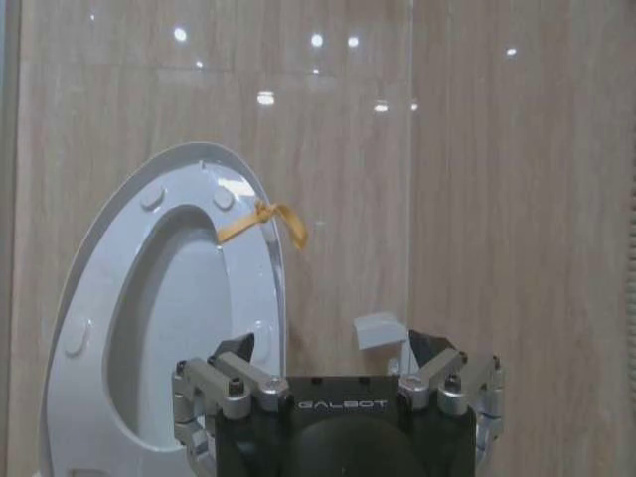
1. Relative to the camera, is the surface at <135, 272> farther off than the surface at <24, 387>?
No.
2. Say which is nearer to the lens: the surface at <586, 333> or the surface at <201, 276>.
surface at <586, 333>
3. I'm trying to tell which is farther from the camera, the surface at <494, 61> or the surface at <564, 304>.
surface at <494, 61>
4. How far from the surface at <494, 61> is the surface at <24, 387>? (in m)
1.102
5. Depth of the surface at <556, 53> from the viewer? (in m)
0.318
